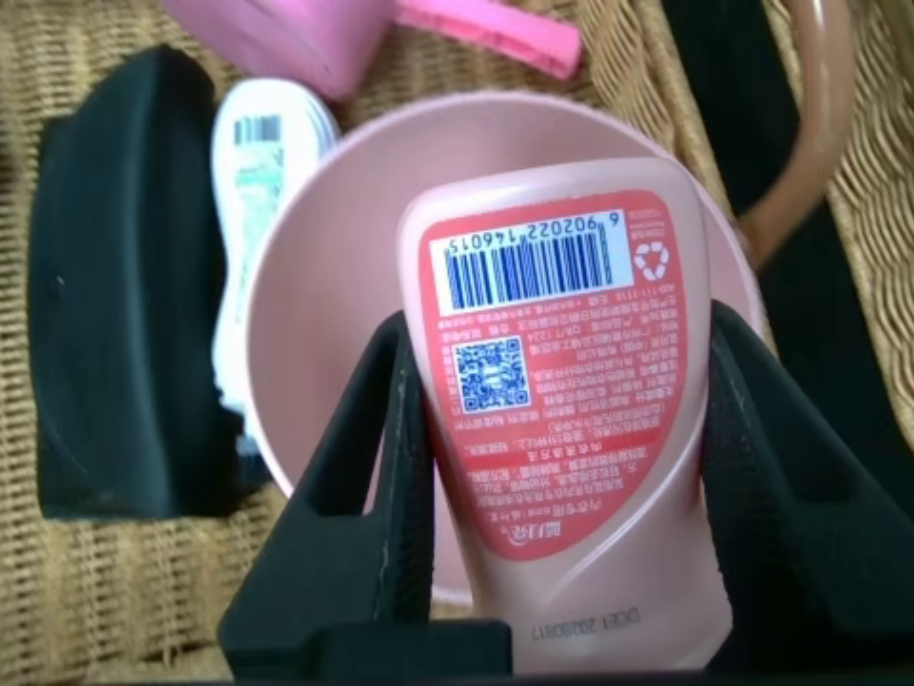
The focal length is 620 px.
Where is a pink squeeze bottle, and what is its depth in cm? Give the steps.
Pixel: (556, 292)
Edges: (438, 428), (704, 410)
Span in the image = sqrt((704 - 438)**2 + (428 - 410)**2) = 267 px
True span ~ 4.4 cm
Depth = focal length * true span / span in the image = 620 * 4.4 / 267 = 10.2 cm
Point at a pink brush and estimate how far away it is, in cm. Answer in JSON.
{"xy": [307, 40], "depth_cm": 21.3}
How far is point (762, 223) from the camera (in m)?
0.183
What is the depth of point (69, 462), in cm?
20.5
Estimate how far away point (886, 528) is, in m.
0.072
